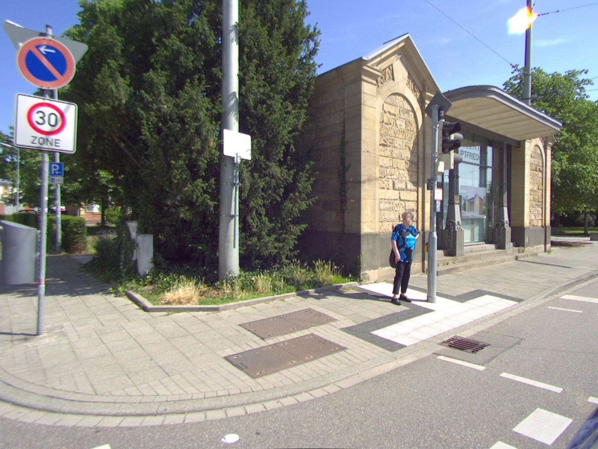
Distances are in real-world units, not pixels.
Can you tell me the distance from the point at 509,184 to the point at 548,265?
13.6 feet

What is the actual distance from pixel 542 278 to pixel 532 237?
576cm

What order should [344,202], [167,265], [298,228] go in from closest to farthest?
[167,265] < [344,202] < [298,228]

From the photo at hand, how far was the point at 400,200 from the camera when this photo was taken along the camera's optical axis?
28.0 feet

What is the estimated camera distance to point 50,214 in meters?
14.2

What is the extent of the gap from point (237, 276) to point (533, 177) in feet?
41.4

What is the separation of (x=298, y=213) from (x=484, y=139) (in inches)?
311

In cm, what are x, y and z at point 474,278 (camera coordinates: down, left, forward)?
(120, -403, 839)

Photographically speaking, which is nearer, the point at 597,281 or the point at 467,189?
the point at 597,281

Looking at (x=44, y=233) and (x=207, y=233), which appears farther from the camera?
(x=44, y=233)

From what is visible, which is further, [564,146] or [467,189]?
[564,146]

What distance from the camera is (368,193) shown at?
7.90m

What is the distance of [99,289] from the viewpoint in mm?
6070

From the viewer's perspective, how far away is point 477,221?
12.5 m

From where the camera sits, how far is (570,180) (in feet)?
54.1

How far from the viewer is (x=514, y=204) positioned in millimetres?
13117

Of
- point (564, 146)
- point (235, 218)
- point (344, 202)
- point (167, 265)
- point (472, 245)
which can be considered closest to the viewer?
point (167, 265)

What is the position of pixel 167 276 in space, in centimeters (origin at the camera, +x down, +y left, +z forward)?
(86, 228, 655)

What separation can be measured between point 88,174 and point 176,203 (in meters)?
2.71

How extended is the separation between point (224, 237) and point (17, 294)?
3.46 meters

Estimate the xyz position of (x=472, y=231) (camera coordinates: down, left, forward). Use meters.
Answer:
(0.21, -5.94, 12.44)

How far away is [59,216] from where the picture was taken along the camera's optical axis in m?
12.2

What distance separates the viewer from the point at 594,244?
17.9m
